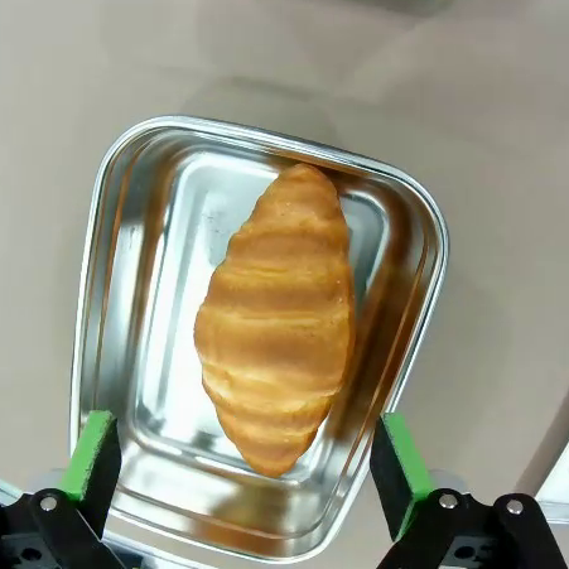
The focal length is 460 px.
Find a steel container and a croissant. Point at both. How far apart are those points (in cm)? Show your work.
Steel container: pixel (102, 342), depth ≈ 19.2 cm
Croissant: pixel (275, 316), depth ≈ 17.5 cm
Gap in the image plane ≈ 7.6 cm
Depth gap = 19.2 - 17.5 = 1.7 cm
Total distance = √(gap in the image plane² + depth gap²) = √(7.6² + 1.7²) = 7.8 cm
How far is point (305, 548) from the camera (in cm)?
18.8
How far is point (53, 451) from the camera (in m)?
0.28
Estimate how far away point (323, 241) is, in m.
0.17
